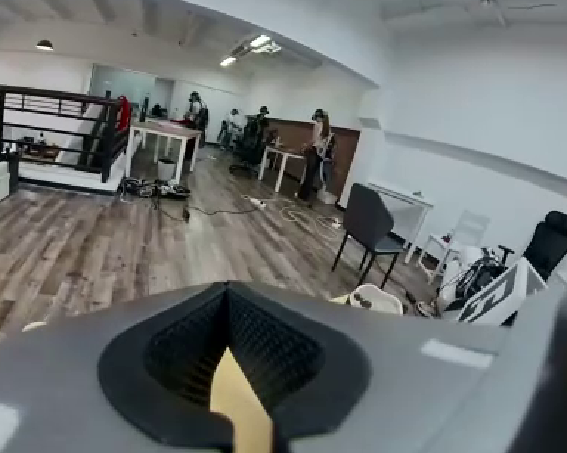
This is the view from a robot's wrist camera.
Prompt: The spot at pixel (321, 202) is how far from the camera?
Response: 4.326 metres.

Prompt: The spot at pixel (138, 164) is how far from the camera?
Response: 3.116 metres.

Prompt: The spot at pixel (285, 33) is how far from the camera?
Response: 2.041 metres.

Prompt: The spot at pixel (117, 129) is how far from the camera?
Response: 1.992 metres.

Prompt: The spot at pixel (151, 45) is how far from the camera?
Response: 3.376 metres.

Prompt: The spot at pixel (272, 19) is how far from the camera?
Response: 1.889 metres.

